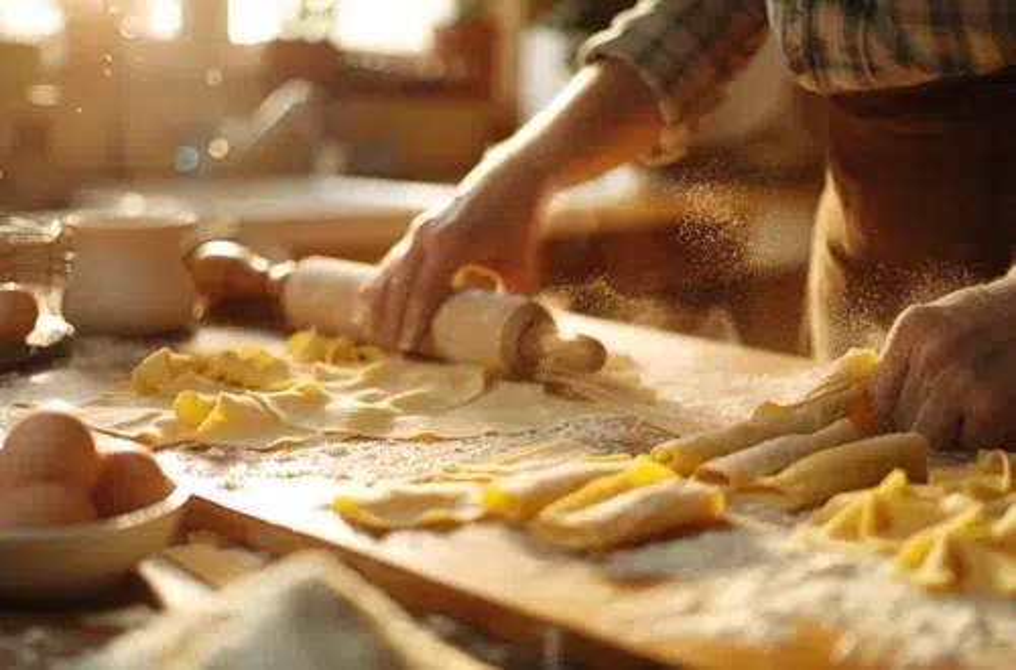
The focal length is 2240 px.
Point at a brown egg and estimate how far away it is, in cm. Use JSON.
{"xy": [129, 482], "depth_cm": 134.0}
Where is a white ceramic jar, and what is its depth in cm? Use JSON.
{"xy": [131, 273], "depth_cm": 200.2}
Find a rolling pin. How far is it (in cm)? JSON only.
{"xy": [448, 333], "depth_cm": 187.4}
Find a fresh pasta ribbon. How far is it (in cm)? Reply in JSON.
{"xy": [756, 431], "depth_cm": 157.3}
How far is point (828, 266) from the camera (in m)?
2.094
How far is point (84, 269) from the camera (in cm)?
199.8
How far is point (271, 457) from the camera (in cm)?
158.6
